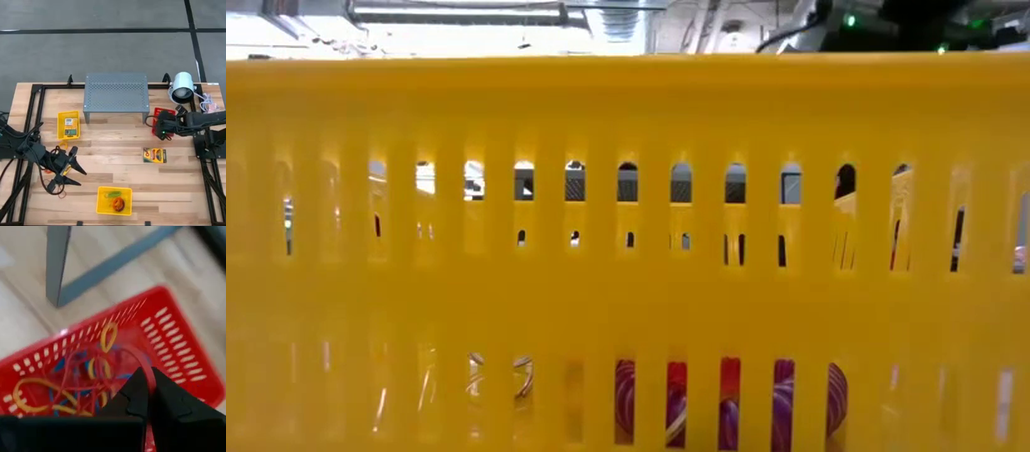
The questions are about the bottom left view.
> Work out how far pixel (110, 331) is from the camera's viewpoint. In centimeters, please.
18.0 centimeters from the camera.
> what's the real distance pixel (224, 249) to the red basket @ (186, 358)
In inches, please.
Around 7.6 inches, point to point.
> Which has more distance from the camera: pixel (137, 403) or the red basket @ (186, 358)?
It would be the red basket @ (186, 358).
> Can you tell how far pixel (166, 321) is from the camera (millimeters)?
Estimated at 187 millimeters.
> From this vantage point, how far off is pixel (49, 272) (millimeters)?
146 millimeters or so.
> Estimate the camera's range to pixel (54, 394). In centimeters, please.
I'd say 17.8 centimeters.
